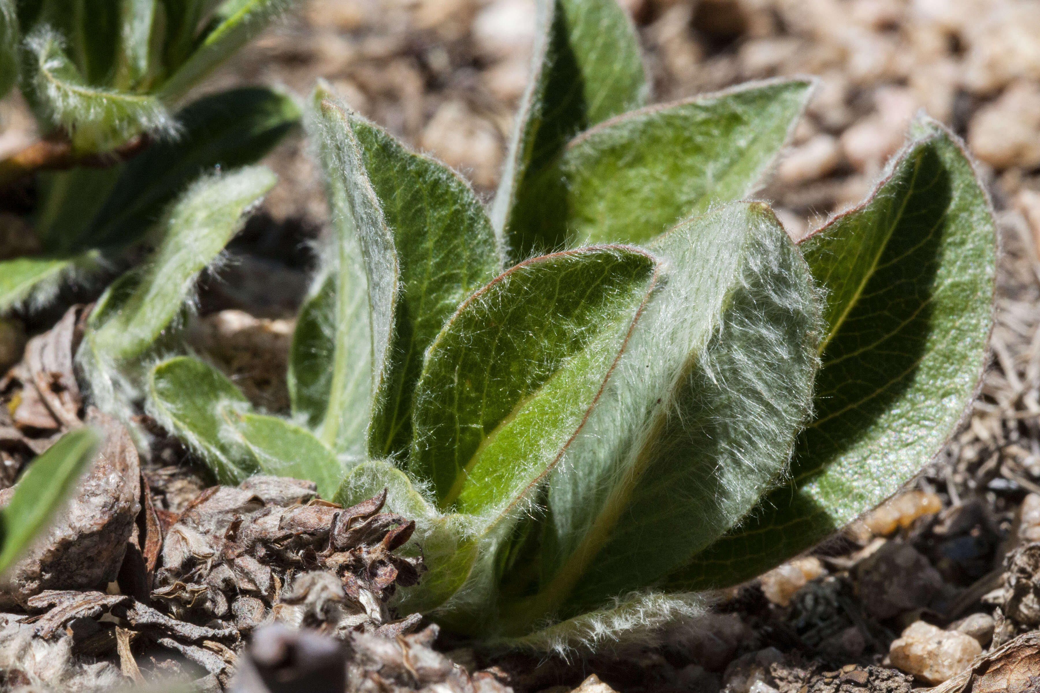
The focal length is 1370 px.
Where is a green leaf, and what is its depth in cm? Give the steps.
Location: (880, 354)
Edge pixels: (734, 583), (967, 159)
Size in pixels = √((967 - 734)² + (583 - 159)²) = 484 px
True size ≈ 4.4 cm
Depth = focal length · true size / size in pixels = 1370 · 4.4 / 484 = 12.5 cm
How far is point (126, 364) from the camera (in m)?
0.139
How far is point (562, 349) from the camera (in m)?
0.114
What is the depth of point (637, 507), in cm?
12.3
